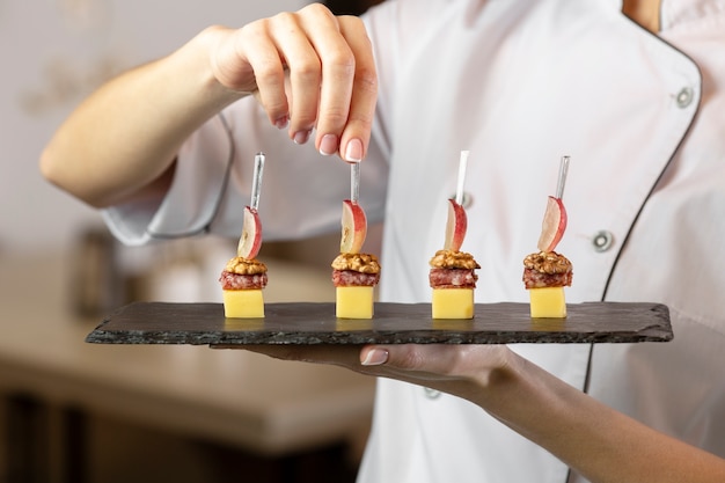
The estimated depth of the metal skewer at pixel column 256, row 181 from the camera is ninety-seven centimetres.
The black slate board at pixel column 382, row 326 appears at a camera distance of ninety-five centimetres.
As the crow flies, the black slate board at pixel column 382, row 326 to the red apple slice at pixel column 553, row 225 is thirteen centimetres.
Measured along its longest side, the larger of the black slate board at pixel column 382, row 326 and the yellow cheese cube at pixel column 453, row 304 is the black slate board.
